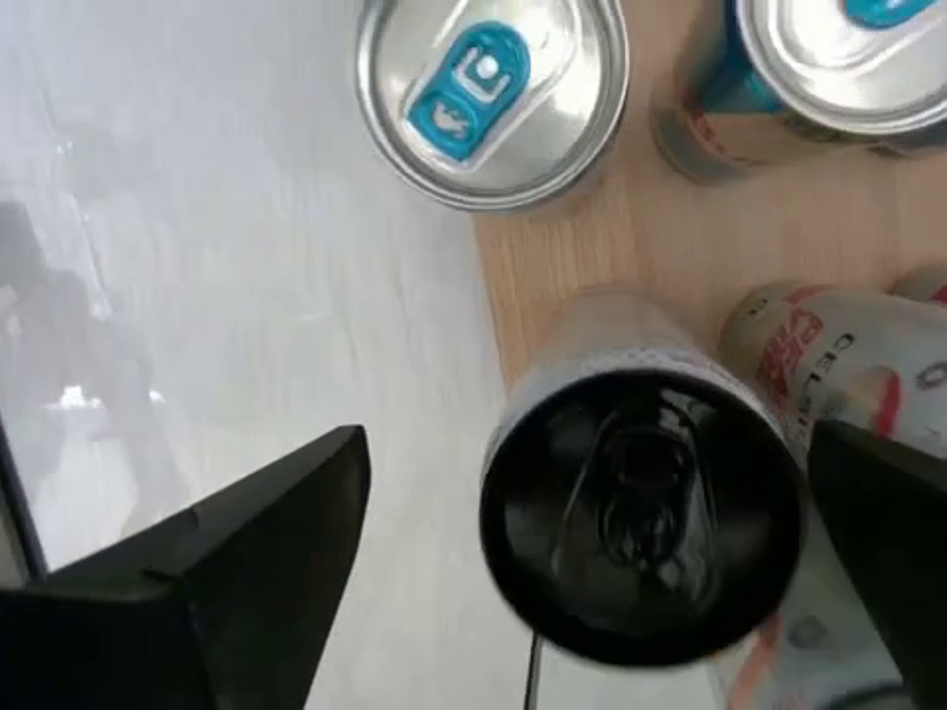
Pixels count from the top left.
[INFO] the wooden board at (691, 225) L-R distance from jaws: Right by 52 mm
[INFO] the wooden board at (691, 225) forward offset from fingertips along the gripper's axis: 149 mm
